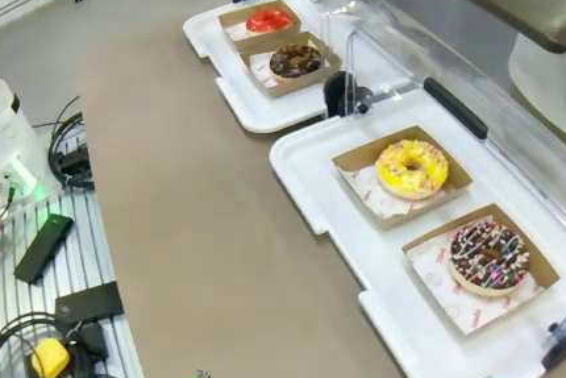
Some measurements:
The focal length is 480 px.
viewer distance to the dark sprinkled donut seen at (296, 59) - 30.7 inches.
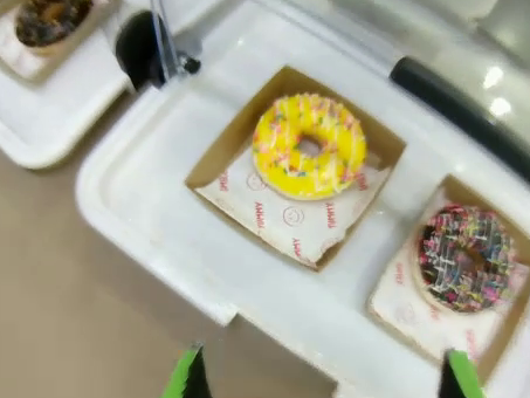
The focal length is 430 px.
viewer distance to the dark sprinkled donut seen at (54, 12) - 13.7 inches.
